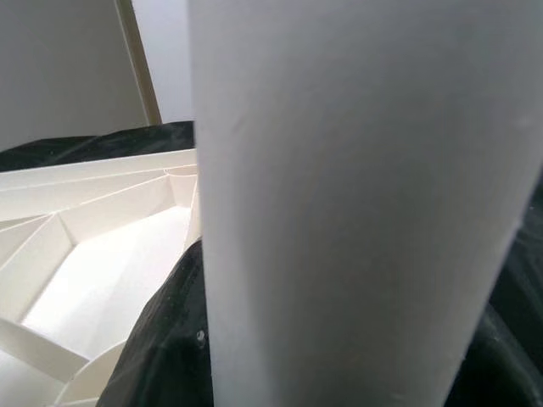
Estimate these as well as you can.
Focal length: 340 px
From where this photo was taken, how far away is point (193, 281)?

Around 6.7 cm.

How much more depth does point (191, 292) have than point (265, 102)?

Around 2.3 cm.

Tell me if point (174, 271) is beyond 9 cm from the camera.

No.

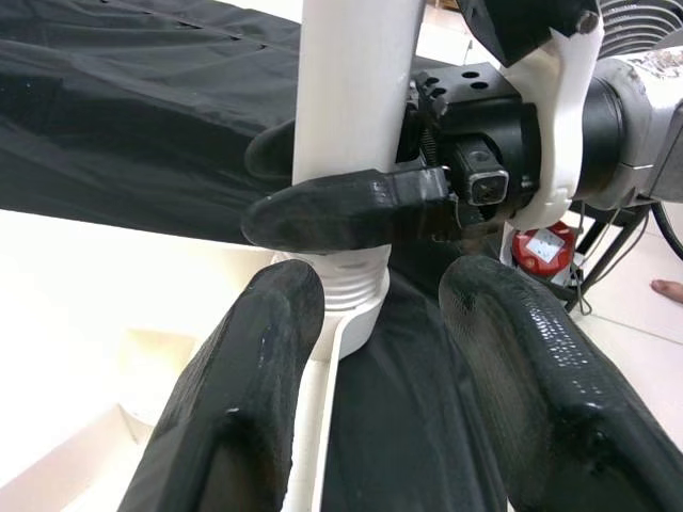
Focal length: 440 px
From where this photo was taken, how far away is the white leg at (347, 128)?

Around 14.2 cm.

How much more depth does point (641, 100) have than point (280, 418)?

Around 8.4 cm.

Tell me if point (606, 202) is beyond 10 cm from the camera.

Yes.

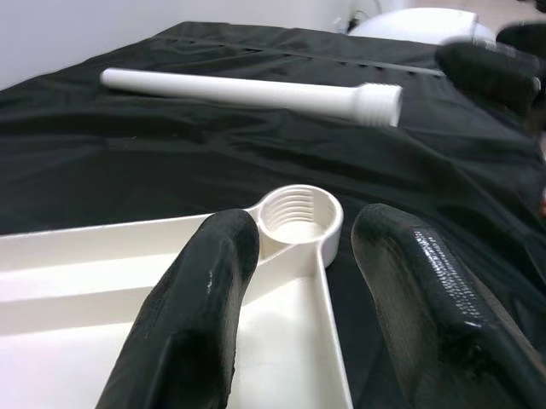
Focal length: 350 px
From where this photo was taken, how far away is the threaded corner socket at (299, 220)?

Around 24.4 cm.

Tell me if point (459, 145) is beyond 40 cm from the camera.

No.

